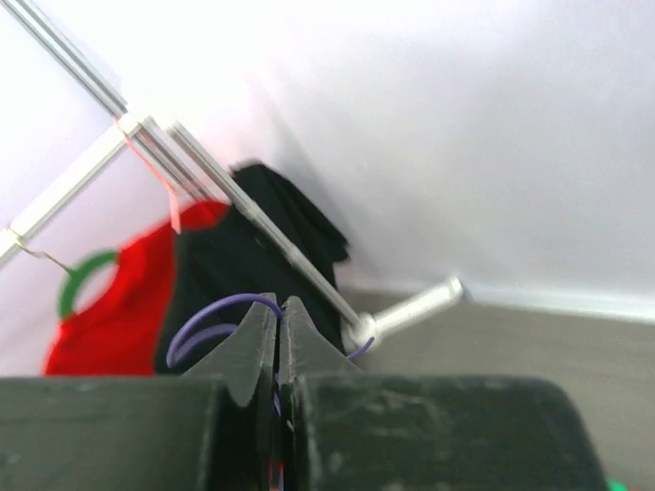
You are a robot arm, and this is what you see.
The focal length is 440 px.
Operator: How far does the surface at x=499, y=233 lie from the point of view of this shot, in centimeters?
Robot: 63.8 cm
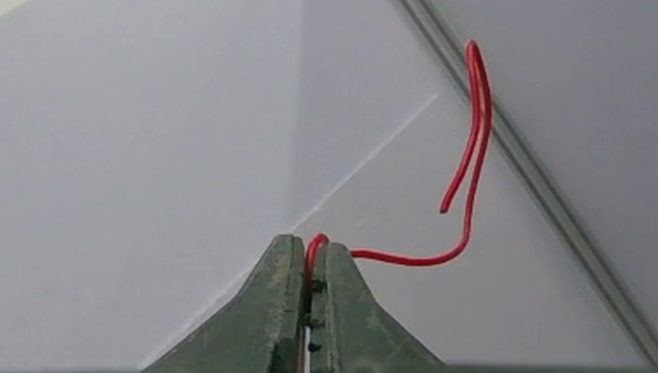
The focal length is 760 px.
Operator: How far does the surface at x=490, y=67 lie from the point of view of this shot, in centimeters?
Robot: 100.4 cm
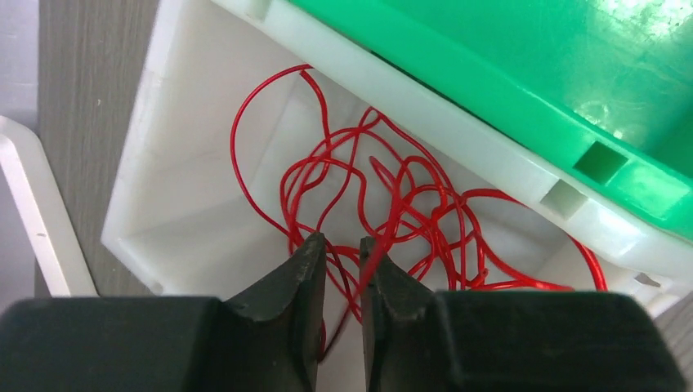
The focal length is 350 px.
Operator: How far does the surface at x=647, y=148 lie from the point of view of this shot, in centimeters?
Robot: 12.6 cm
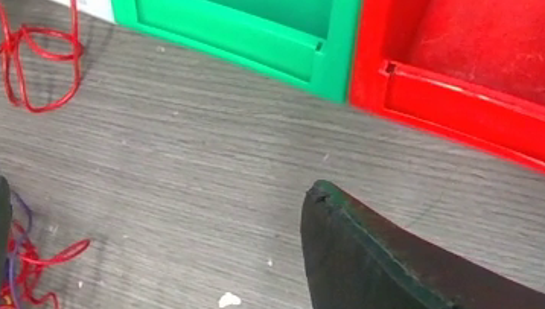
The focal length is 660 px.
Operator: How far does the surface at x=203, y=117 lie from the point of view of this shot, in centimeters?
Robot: 33.2 cm
